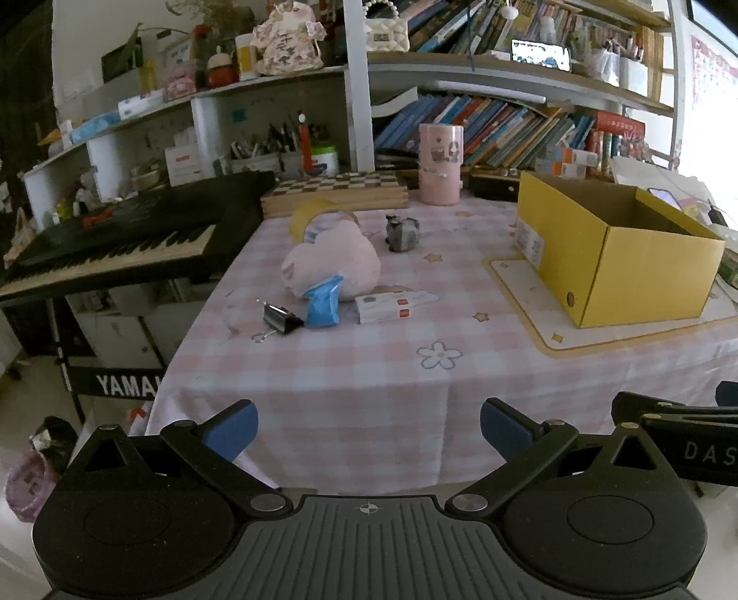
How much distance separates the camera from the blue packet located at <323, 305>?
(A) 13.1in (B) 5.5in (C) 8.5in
(A)
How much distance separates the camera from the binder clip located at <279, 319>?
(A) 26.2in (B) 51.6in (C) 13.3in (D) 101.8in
(C)
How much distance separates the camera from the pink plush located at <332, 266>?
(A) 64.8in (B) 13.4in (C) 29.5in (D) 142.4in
(B)
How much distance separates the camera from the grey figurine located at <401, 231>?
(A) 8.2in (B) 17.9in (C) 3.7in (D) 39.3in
(B)
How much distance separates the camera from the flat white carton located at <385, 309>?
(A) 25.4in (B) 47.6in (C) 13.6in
(C)
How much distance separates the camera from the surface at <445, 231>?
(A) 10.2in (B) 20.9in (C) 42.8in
(B)
